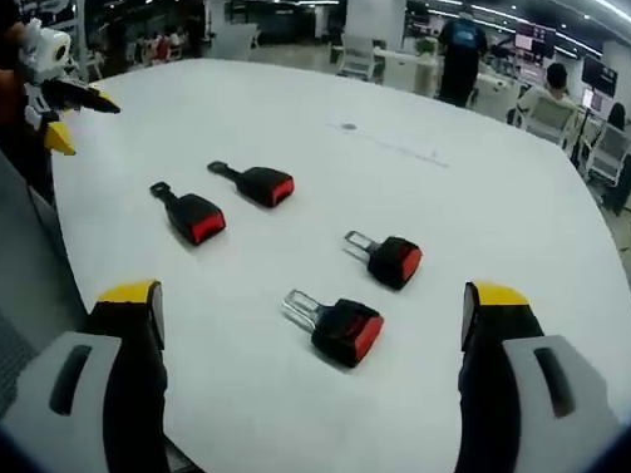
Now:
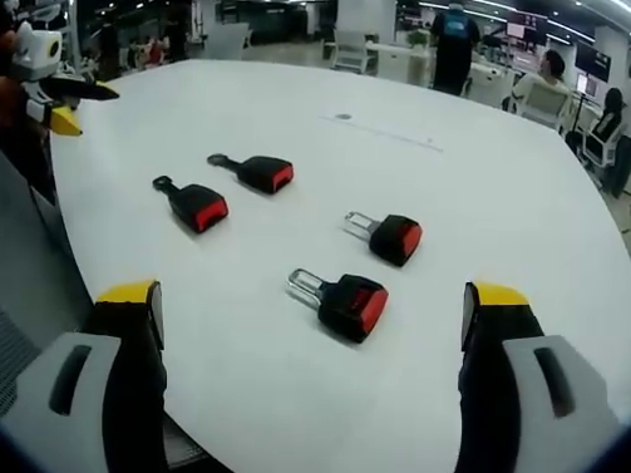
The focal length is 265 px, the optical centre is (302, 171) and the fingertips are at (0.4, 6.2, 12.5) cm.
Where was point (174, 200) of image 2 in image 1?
[171, 209]
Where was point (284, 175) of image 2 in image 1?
[284, 188]
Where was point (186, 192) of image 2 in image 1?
[183, 202]
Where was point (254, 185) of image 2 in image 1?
[253, 197]
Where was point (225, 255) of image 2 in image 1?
[222, 269]
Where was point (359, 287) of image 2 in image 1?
[355, 313]
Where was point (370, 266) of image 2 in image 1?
[367, 289]
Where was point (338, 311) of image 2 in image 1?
[332, 337]
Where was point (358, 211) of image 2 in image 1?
[358, 231]
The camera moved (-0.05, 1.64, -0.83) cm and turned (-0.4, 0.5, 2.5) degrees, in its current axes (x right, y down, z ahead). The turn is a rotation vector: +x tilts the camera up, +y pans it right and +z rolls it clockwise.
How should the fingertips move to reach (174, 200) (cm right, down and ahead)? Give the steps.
Same point in image 1: (171, 209)
Lens distortion: too large to triangulate
Depth ≈ 29.9 cm
Right of the camera ≈ -15.8 cm
Down from the camera ≈ 3.5 cm
From the fingertips = (right, down, depth) - fingertips = (-15.8, 3.5, 29.9) - (0.4, 6.2, 12.5) = (-16.2, -2.7, 17.4) cm
If I closed now, would that point be between the fingertips? no
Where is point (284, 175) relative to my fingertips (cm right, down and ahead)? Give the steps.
Same point in image 1: (284, 188)
Lens distortion: small
Corrected for the turn = (284, 188) rotated by (0.4, -0.5, -2.5) degrees = (282, 187)
Disparity in y = 187 - 175 = 12 px
Pixels from centre = 187 - 171 = 16 px
Depth = (focal length * move down - pixels from centre * move ahead) / disparity = (265 * 1.64 - 16 * (-0.83)) / 12 = (434.6 - (-13.28)) / 12 = 447.88 / 12 = 37.3 cm
Right of the camera = (x - centre x) * depth / focal length = (284 - 302) * 37.3 / 265 = -2.5 cm
Down from the camera = (y - centre y) * depth / focal length = (175 - 171) * 37.3 / 265 = 0.6 cm
From the fingertips = (right, down, depth) - fingertips = (-2.5, 0.6, 37.3) - (0.4, 6.2, 12.5) = (-2.9, -5.6, 24.8) cm
If I closed now, would that point be between the fingertips? no
